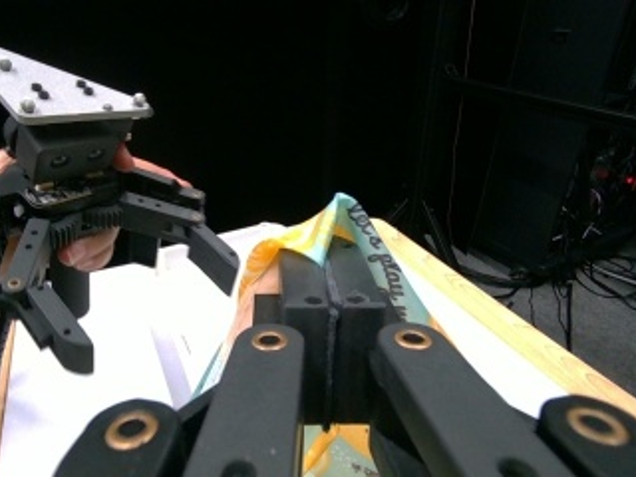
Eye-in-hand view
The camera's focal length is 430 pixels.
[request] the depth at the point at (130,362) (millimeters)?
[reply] 449 millimeters or so.
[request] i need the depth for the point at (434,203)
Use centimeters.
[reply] Its depth is about 168.1 centimeters.
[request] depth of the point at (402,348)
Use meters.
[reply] Approximately 0.067 meters.
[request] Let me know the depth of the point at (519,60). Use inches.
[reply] Maybe 56.9 inches.
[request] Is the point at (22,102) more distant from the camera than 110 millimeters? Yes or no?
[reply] yes
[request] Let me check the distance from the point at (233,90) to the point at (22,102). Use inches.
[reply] My estimate is 47.3 inches.
